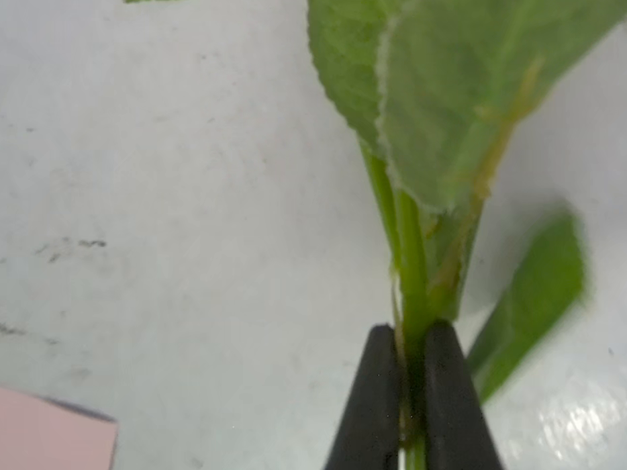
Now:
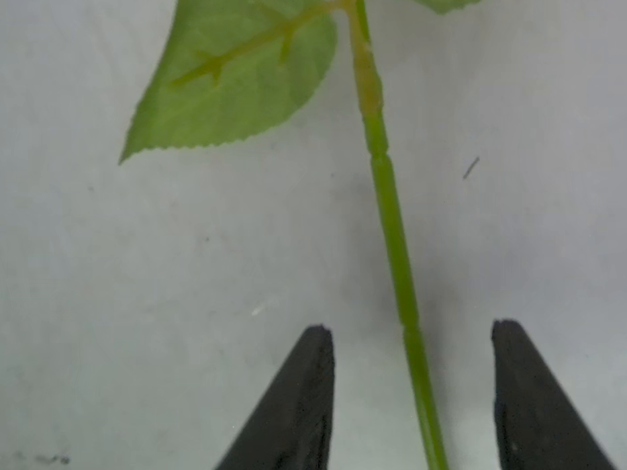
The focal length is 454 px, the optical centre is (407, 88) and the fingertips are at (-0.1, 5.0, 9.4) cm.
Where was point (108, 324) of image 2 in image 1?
[128, 132]
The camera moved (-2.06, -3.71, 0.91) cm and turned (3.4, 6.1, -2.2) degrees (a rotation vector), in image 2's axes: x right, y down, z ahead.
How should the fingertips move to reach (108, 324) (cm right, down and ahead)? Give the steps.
Same point in image 1: (128, 132)
Lens distortion: small
With the camera's turn undone = (128, 132) rotated by (-3.4, -6.1, 2.2) degrees = (52, 151)
Disparity in y = 151 − 324 = -173 px
Pixels from centre = 151 − 88 = 63 px
Depth = (focal length × move down − pixels from centre × move ahead) / disparity = (454 × (-3.71) − 63 × 0.91) / (-173) = (-1684.34 − 57.33) / (-173) = -1741.67 / (-173) = 10.1 cm
Right of the camera ≈ -6.7 cm
Down from the camera ≈ 4.9 cm
Offset = (right, down, depth) − fingertips = (-6.7, 4.9, 10.1) − (-0.1, 5.0, 9.4) = (-6.6, -0.1, 0.7) cm
Is that point where the fingertips would close? no
